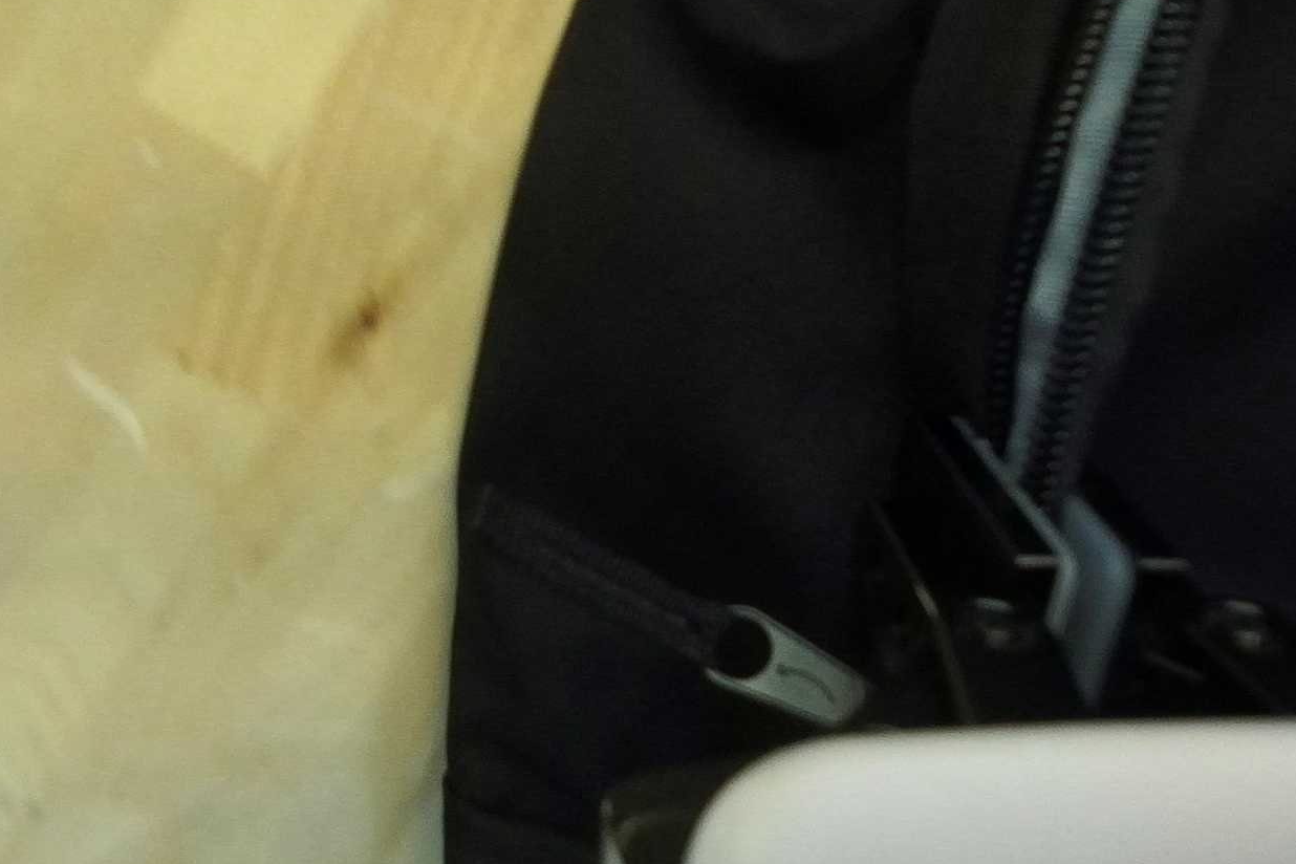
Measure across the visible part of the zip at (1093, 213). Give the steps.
Real size ≈ 1.4 cm
Opposite edges: (1023, 195), (1135, 224)
Size in pixels = √((1135 − 1023)² + (224 − 195)²) = 116 px
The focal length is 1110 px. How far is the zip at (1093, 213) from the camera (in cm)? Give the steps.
Distance = focal length × real size / size in pixels = 1110 × 1.4 / 116 = 13.4 cm
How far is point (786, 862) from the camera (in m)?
0.07
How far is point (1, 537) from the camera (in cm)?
21.7
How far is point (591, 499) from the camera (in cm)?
22.7
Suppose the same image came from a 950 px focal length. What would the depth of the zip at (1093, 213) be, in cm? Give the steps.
Distance = focal length × real size / size in pixels = 950 × 1.4 / 116 = 11.5 cm
